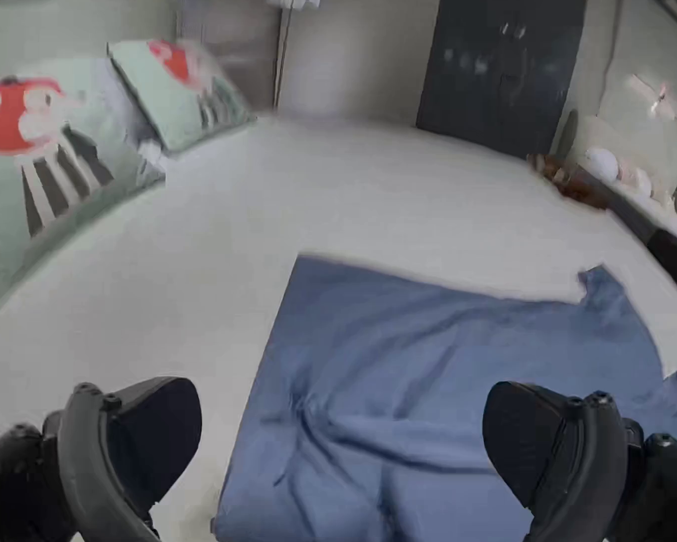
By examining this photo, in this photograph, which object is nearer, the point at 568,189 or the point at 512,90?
the point at 568,189

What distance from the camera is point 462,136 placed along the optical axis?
2344mm

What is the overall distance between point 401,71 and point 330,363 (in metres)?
2.607

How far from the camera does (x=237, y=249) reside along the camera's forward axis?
37.1 cm

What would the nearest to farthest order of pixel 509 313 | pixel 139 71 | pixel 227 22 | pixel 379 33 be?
pixel 509 313 < pixel 139 71 < pixel 227 22 < pixel 379 33

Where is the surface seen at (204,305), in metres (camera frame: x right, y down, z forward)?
(-0.148, 0.041, 0.293)

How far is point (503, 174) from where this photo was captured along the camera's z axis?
83.3 cm

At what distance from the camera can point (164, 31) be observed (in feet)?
2.458

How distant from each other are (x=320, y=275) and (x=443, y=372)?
0.181 metres

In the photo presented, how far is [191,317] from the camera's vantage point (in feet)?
0.916

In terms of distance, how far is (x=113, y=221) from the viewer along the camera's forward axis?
38.3 cm

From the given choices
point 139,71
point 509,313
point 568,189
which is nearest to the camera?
point 509,313

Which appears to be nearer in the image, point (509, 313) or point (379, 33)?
point (509, 313)

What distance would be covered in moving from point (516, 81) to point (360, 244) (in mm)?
2741

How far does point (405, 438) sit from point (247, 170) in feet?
1.875

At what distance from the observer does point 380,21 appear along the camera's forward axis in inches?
69.25

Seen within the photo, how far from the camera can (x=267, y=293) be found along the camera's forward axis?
319mm

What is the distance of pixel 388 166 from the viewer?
0.691 metres

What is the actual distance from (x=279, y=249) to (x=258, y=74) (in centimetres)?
220.2

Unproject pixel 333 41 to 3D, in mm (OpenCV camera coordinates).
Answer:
(-56, -1997, 1933)

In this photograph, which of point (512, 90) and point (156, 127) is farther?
point (512, 90)

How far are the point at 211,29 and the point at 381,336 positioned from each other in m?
1.871

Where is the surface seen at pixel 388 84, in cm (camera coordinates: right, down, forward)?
(44.4, -164.8, 212.9)
